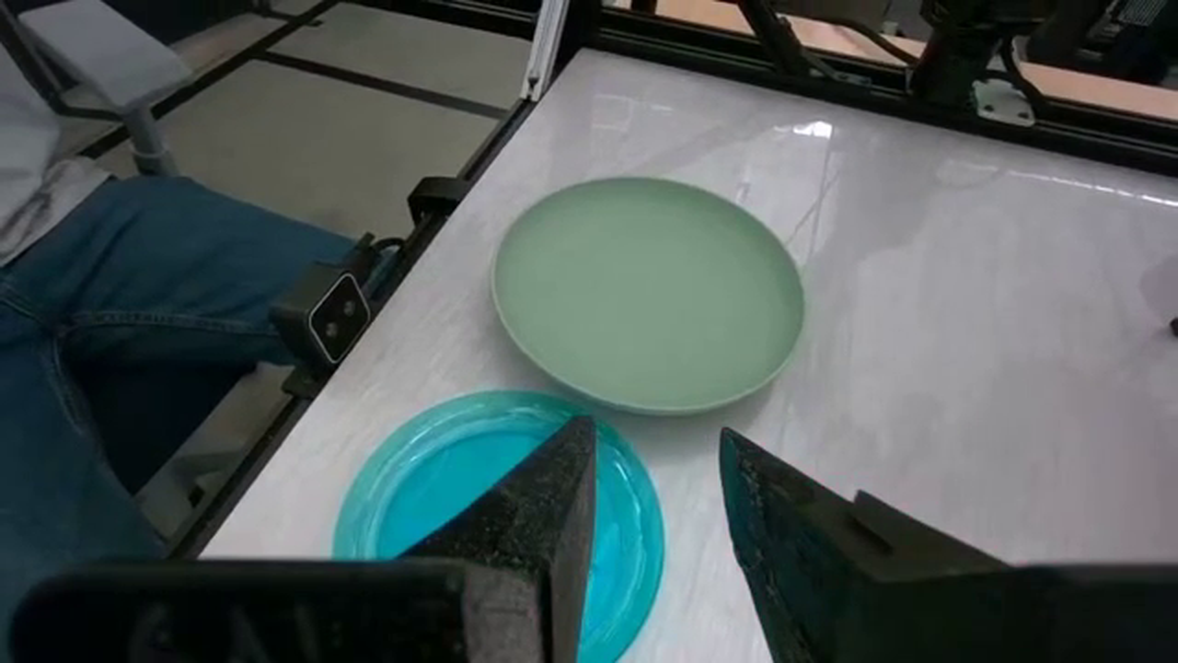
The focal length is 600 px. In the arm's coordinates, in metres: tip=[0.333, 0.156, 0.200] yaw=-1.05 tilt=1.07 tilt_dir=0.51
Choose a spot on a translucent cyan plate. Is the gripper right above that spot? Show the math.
Translucent cyan plate: at (451, 452)
Spot straight below the gripper: below the picture
Offset right in the picture ≈ -0.084 m
Offset up in the picture ≈ 0.102 m
Picture right, in the arm's axes = (cos(yaw), sin(yaw)) = (cos(-1.05), sin(-1.05)) = (0.498, -0.867)
Picture up, in the arm's axes = (-sin(yaw), cos(yaw)) = (0.867, 0.498)
Move = offset right × picture right + offset up × picture up = -0.084 × (0.498, -0.867) + 0.102 × (0.867, 0.498) = (0.047, 0.124) m
New position = tip + move = (0.333, 0.156) + (0.047, 0.124) = (0.380, 0.280) m
Distance to move = √(0.047² + 0.124²) = 0.133 m
Lined up (within 0.02 m)? 0.133 ≥ 0.02, so no
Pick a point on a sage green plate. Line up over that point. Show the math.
Sage green plate: at (648, 286)
Spot straight below the gripper: below the picture
Offset right in the picture ≈ 0.028 m
Offset up in the picture ≈ 0.230 m
Picture right, in the arm's axes = (cos(yaw), sin(yaw)) = (cos(-1.05), sin(-1.05)) = (0.498, -0.867)
Picture up, in the arm's axes = (-sin(yaw), cos(yaw)) = (0.867, 0.498)
Move = offset right × picture right + offset up × picture up = 0.028 × (0.498, -0.867) + 0.230 × (0.867, 0.498) = (0.213, 0.090) m
New position = tip + move = (0.333, 0.156) + (0.213, 0.090) = (0.546, 0.246) m
Distance to move = √(0.213² + 0.090²) = 0.231 m
Lined up before moving (within 0.02 m)? 0.231 ≥ 0.02, so no
